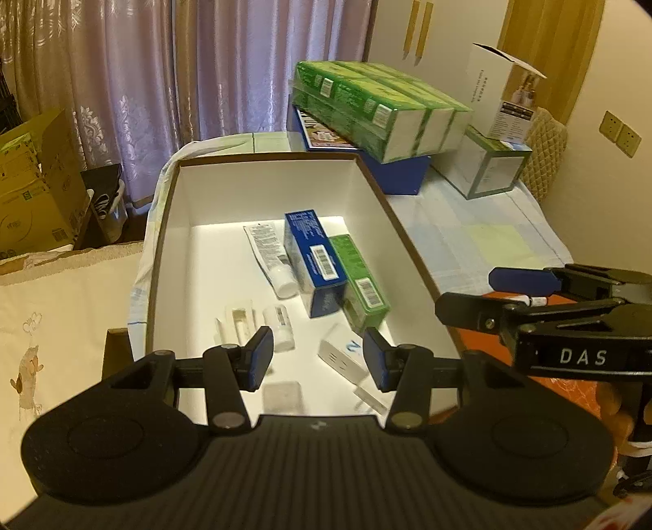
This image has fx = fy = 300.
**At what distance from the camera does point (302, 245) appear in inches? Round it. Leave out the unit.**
14

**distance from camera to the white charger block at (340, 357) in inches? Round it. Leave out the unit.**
11

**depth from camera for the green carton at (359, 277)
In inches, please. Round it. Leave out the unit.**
13

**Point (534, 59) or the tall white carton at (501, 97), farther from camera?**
point (534, 59)

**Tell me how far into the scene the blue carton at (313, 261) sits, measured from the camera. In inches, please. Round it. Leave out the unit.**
13

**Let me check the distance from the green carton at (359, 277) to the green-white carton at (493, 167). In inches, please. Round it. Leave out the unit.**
17

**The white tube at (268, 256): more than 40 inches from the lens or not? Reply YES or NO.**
NO

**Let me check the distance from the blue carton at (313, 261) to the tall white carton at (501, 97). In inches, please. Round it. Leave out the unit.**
19

